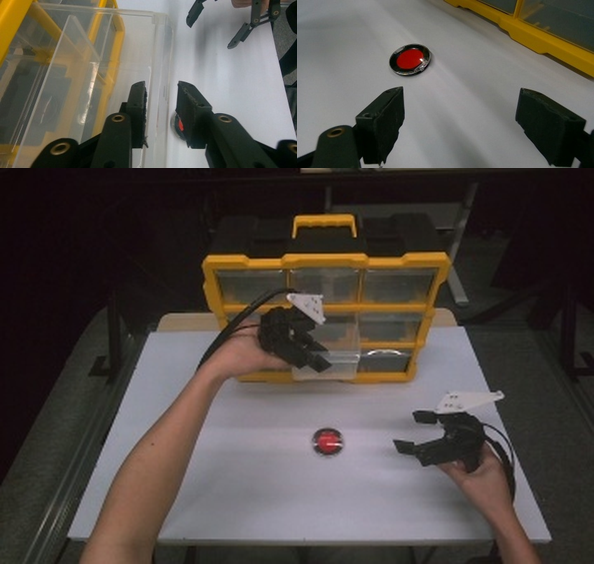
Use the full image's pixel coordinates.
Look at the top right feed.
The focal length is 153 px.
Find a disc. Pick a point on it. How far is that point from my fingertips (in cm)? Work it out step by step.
Where the fingertips would meet: at (457, 92), depth ≈ 11.2 cm
Disc: at (409, 59), depth ≈ 22.9 cm
Forward = object depth − fingertip depth = 22.9 − 11.2 = 11.7 cm
Right of the fingertips ≈ -6.2 cm
Down from the fingertips ≈ -4.4 cm
Straight-line distance = √(forward² + right² + down²) = √(11.7² + (-6.2)² + (-4.4)²) = 14.0 cm
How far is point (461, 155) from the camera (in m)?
0.146
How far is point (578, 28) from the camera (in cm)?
17.6
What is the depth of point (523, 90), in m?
0.087
